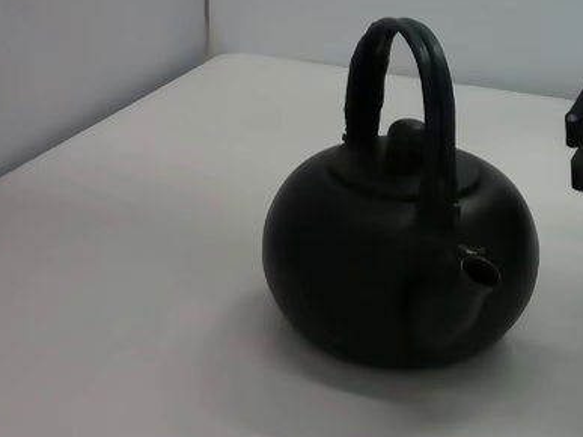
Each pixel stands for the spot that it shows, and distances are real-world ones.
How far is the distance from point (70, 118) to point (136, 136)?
50 mm

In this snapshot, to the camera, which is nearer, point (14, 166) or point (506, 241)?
point (506, 241)

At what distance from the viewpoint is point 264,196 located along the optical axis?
2.006ft

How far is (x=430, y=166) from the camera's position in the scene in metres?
0.377

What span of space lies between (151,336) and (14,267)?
0.107m

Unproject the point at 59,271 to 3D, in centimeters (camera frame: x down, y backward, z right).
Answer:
(2.9, -51.4, -12.7)

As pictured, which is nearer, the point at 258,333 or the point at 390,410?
the point at 390,410

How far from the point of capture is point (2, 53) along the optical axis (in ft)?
2.003

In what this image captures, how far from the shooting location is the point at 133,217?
0.578 metres

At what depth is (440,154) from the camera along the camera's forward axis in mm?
374

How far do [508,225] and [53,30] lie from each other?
39.1 cm

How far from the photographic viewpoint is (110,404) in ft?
1.343

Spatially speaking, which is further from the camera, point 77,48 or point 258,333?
point 77,48

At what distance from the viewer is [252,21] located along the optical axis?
2.936 ft

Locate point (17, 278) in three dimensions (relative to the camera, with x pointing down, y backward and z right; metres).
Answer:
(0.032, -0.506, -0.147)

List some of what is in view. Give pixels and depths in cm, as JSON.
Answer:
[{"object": "handle", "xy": [437, 107], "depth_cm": 37.5}, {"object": "teapot", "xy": [393, 262], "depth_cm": 39.0}]

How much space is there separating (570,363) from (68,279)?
0.265 meters

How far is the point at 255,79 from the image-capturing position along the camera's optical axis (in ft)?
2.785
